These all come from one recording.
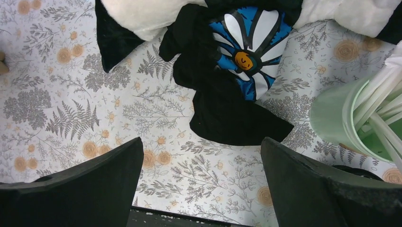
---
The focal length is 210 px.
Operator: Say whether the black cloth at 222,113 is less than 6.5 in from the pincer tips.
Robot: No
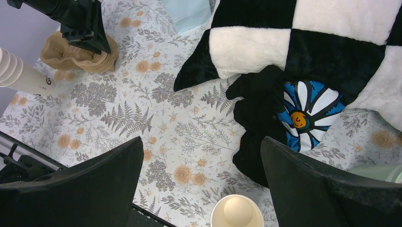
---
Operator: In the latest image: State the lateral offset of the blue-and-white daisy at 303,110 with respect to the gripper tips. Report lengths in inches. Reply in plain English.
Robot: 7.8 in right, roughly.
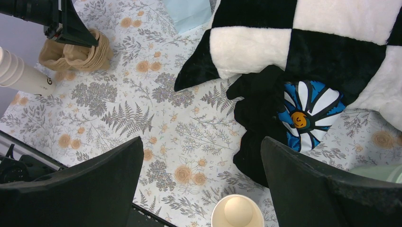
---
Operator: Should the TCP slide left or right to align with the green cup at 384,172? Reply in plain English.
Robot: I'd say right.
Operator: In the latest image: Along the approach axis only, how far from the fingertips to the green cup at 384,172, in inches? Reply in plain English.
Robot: Roughly 2.1 in.
